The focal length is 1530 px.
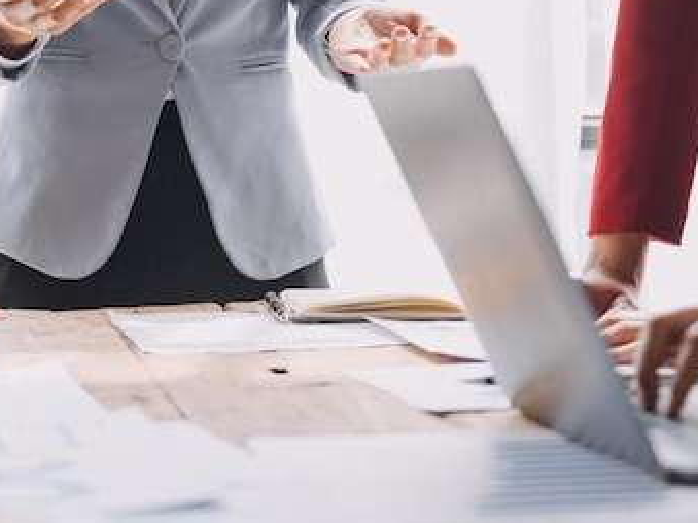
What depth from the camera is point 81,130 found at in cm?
221

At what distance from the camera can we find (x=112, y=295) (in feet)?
7.44

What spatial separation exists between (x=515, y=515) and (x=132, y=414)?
367mm

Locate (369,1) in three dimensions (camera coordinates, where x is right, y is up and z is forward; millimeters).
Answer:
(29, 374, 2211)

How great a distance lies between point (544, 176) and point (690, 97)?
5.67 ft

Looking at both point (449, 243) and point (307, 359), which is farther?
point (307, 359)

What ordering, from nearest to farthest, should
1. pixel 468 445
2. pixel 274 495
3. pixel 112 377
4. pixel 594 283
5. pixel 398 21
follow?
pixel 274 495
pixel 468 445
pixel 112 377
pixel 594 283
pixel 398 21

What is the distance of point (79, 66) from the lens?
7.28 feet

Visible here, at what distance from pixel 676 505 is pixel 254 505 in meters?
0.23

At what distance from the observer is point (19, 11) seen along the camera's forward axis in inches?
72.9

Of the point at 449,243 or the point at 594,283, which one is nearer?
the point at 449,243

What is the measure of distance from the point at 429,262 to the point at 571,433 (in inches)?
105

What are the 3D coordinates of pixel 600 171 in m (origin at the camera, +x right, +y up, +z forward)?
(0.31, 0.11, 1.91)

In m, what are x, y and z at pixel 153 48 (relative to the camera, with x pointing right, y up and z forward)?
(-0.28, 0.31, 2.21)

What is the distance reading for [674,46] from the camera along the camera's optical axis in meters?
1.89

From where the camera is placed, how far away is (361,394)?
4.00ft

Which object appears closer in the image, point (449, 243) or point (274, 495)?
point (274, 495)

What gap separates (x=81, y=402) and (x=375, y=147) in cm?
248

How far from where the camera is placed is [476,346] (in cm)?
151

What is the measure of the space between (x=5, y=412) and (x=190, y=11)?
1.23m

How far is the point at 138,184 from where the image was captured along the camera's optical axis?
7.31ft

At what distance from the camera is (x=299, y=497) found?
0.83 meters

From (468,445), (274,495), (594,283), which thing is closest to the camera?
(274,495)
